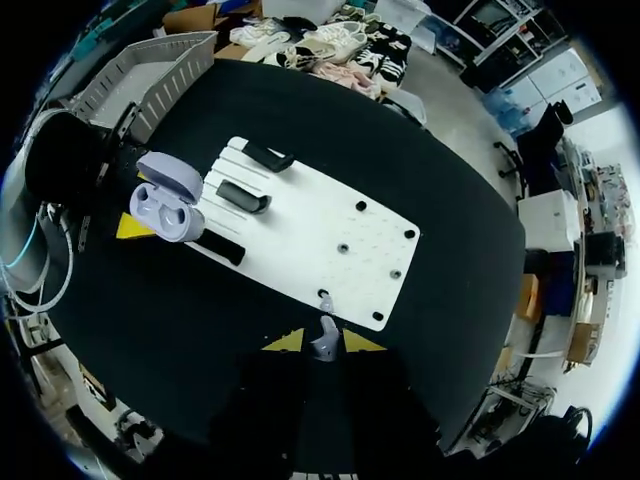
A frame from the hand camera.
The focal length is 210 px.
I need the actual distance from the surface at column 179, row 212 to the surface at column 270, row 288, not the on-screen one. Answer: around 17.1 cm
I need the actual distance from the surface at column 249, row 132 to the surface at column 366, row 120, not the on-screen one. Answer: around 18.6 cm
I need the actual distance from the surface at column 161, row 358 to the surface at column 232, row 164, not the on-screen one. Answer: around 29.7 cm
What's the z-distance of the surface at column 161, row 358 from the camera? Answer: around 21.0 cm
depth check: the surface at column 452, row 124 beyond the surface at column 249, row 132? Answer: yes
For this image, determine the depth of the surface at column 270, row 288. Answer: around 25.0 cm
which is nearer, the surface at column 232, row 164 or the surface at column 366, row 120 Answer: the surface at column 232, row 164
